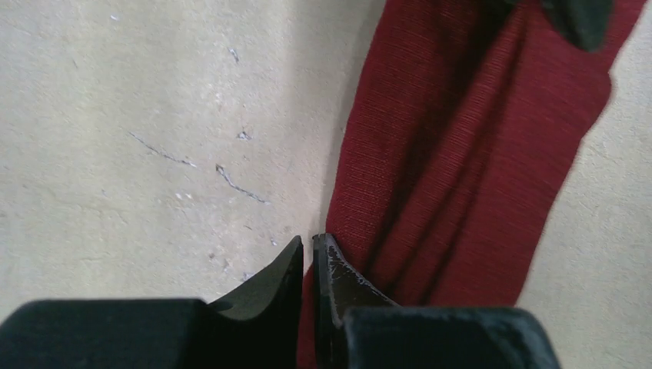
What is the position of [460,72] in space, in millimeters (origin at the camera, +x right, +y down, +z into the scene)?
(54, -48, 138)

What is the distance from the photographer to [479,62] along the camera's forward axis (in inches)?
5.31

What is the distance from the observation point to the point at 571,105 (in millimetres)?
128

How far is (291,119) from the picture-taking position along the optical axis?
154 mm

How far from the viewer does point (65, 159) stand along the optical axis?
161 mm

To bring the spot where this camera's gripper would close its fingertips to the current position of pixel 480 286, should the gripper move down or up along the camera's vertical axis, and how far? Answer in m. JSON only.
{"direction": "down", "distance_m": 0.019}

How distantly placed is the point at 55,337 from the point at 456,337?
0.125 feet

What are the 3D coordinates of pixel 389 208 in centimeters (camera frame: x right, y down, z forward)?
(2.6, 0.9, 14.9)

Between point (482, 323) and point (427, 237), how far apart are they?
11.8cm

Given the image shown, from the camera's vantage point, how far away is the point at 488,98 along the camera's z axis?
0.134 metres

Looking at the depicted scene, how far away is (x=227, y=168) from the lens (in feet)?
0.518

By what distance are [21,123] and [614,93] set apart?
0.279 metres

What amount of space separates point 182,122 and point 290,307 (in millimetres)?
109

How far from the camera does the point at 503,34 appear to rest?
0.127 meters

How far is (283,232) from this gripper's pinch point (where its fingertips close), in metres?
0.020

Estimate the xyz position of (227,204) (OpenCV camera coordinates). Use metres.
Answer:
(-0.050, 0.008, 0.160)

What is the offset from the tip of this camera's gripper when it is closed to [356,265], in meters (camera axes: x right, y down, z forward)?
(0.019, 0.011, 0.003)

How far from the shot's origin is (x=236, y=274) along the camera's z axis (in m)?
0.164

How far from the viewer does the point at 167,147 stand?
0.158 metres

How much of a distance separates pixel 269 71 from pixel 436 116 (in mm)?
78

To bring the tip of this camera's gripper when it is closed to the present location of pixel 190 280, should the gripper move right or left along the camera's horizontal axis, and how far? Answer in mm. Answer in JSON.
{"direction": "left", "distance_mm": 63}

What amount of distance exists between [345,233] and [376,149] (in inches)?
1.58
